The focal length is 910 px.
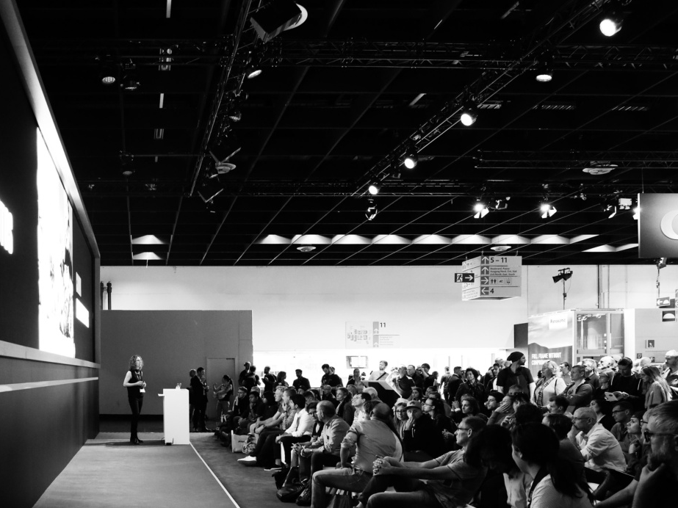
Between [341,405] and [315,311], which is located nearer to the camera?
[341,405]

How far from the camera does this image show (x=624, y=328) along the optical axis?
68.0 ft

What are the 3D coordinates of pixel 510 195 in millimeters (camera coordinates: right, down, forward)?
(2995, -1018, 15724)

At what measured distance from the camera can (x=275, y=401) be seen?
14177 mm

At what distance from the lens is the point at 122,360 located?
22.0m

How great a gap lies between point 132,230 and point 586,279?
47.1ft

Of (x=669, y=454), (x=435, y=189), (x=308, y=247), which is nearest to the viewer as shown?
(x=669, y=454)

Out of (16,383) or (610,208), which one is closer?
(16,383)

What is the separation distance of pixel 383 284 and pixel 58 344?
63.6 ft

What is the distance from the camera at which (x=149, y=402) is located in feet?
72.3

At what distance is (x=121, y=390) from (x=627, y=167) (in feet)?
44.7

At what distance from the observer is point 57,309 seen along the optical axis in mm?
8220

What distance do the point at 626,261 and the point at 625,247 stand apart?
2.68m

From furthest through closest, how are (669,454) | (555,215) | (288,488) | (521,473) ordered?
(555,215) → (288,488) → (521,473) → (669,454)

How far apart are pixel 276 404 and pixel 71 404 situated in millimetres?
4347

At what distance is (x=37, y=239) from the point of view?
6.58 m

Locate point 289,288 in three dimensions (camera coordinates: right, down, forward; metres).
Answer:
(-1.48, 1.01, 26.96)

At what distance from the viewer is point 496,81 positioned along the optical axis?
9319mm

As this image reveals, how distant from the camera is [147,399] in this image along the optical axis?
72.1ft

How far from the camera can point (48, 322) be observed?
7.40 m

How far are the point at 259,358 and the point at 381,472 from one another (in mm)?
20575

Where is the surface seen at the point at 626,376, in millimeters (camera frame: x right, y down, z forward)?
(3759, 1597, 11700)
